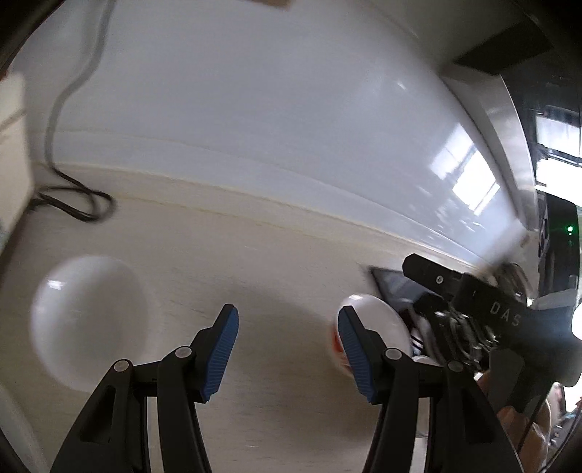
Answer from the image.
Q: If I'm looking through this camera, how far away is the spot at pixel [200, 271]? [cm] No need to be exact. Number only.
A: 23
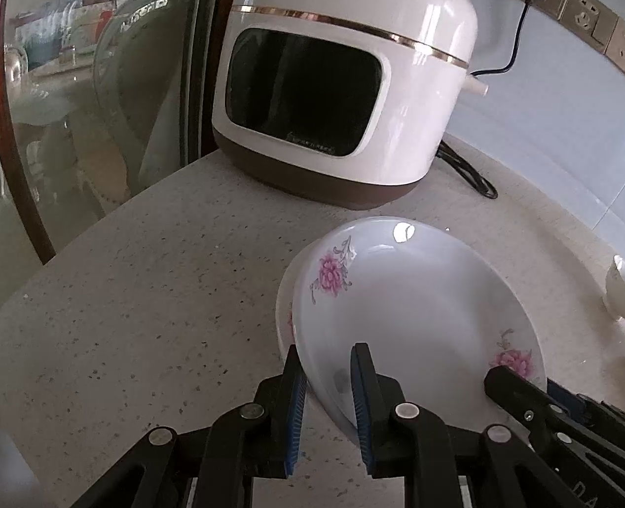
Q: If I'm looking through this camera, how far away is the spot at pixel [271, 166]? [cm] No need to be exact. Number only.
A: 22
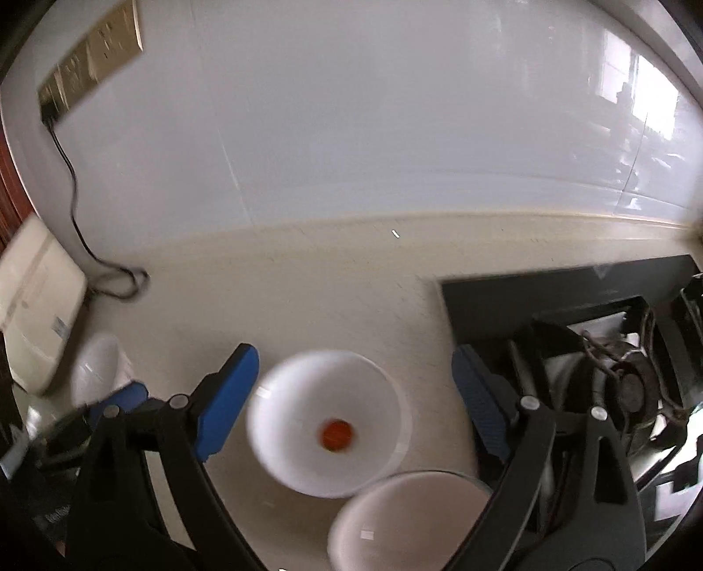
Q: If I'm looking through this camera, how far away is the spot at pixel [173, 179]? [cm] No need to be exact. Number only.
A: 28
